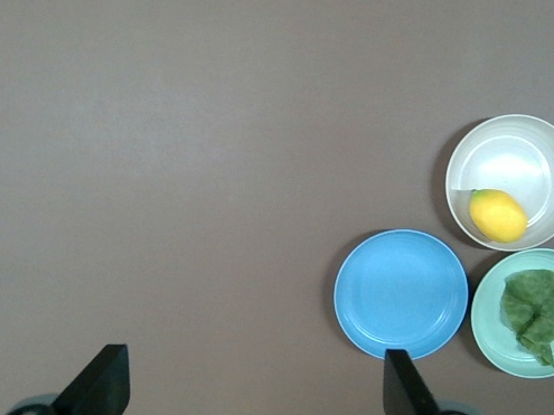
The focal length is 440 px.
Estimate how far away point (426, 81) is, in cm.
63.5
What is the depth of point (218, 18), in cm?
62.9
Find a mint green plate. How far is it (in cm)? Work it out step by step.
Position in the image: (496, 340)
Edge pixels: (537, 248), (537, 377)
Span in pixels = 377 − 248 = 129 px
Actual span ≈ 19.6 cm
Distance = focal length × actual span / span in pixels = 440 × 19.6 / 129 = 66.9 cm
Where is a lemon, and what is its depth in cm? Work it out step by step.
Position in the image: (498, 215)
Edge pixels: (473, 191), (520, 237)
Span in pixels = √((520 − 473)² + (237 − 191)²) = 66 px
Actual span ≈ 8.9 cm
Distance = focal length × actual span / span in pixels = 440 × 8.9 / 66 = 59.3 cm
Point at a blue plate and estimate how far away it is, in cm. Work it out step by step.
Position in the image: (401, 284)
Edge pixels: (335, 294), (467, 294)
Span in pixels = 467 − 335 = 132 px
Actual span ≈ 19.5 cm
Distance = focal length × actual span / span in pixels = 440 × 19.5 / 132 = 65.0 cm
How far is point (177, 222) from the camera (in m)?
0.655
